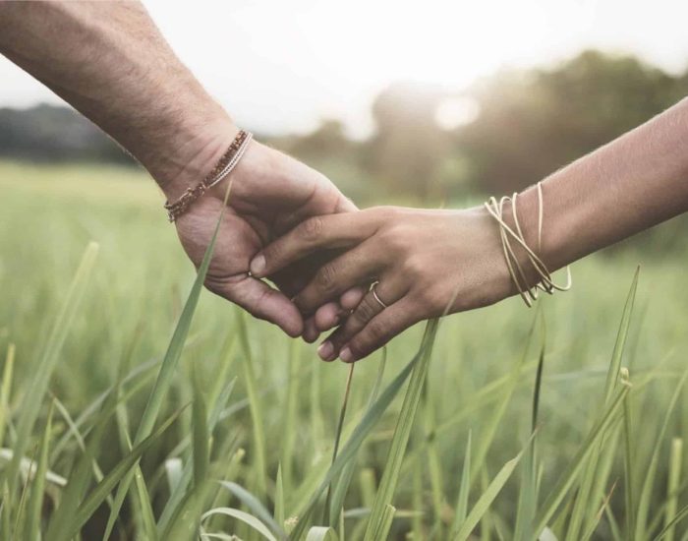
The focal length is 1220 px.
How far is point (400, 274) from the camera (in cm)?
81.7
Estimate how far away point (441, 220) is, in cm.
81.1
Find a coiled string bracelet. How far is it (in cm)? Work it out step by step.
Position in the image: (530, 253)
Opposite edges: (503, 197), (537, 298)
Size in the image = √((537 − 503)² + (298 − 197)²) = 107 px
Real size ≈ 7.0 cm
Depth = focal length × real size / size in the image = 1220 × 7.0 / 107 = 79.8 cm
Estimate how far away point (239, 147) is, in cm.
84.0
